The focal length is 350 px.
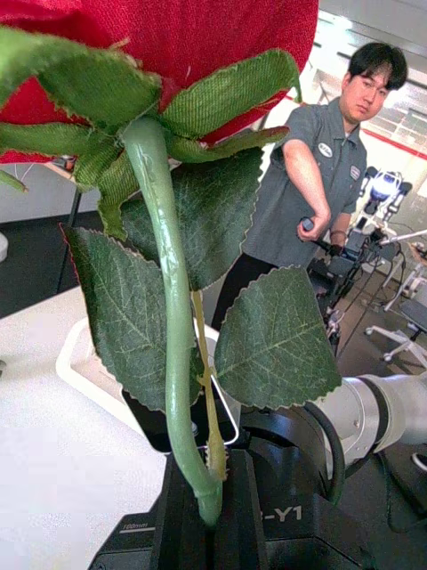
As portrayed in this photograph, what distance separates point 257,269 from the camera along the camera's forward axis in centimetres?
155.9

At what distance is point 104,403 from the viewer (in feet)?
2.080

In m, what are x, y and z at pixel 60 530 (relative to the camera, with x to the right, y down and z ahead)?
(-0.203, 0.331, 0.465)

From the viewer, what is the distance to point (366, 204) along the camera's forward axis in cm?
408.7

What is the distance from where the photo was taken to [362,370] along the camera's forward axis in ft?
9.523

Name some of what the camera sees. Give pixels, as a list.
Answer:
- red flower [179,53]

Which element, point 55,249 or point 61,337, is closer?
point 61,337

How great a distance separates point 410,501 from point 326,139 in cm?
183.2

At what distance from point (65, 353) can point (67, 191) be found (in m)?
2.502

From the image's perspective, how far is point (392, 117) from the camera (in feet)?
17.209

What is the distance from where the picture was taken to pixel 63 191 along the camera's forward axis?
2782mm

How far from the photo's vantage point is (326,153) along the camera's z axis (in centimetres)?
134.1

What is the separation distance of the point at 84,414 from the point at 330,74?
20.834 feet

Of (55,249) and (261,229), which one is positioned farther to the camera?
(55,249)

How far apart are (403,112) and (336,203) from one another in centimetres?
491.9

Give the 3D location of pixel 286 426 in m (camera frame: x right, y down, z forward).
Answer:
(0.043, 0.081, 0.201)

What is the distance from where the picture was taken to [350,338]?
316.2cm
